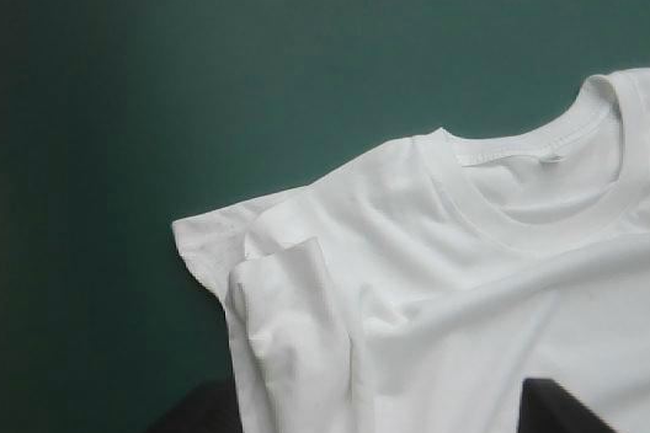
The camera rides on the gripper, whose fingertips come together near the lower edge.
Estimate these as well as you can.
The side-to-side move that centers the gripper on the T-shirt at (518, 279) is 9.5 centimeters to the right.
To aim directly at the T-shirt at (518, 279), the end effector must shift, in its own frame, down.
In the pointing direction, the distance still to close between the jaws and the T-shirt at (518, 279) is 27.5 centimeters.
